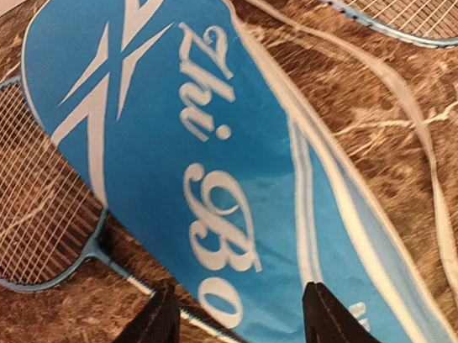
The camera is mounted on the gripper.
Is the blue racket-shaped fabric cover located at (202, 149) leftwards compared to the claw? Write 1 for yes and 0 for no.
1
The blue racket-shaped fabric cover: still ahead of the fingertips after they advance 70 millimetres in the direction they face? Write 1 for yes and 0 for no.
1
